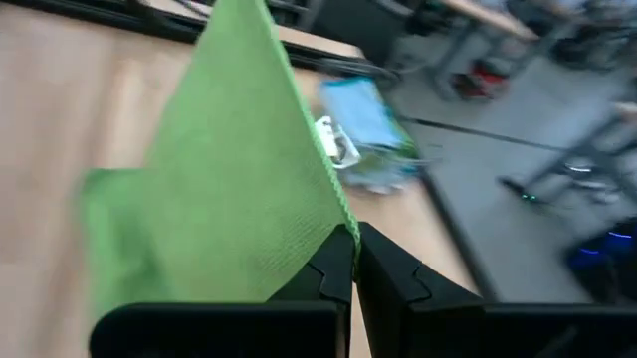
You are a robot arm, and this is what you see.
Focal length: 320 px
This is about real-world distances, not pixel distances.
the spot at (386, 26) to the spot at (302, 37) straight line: 145.6 cm.
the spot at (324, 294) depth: 6.0 cm.
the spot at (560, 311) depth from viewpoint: 3.5 cm.
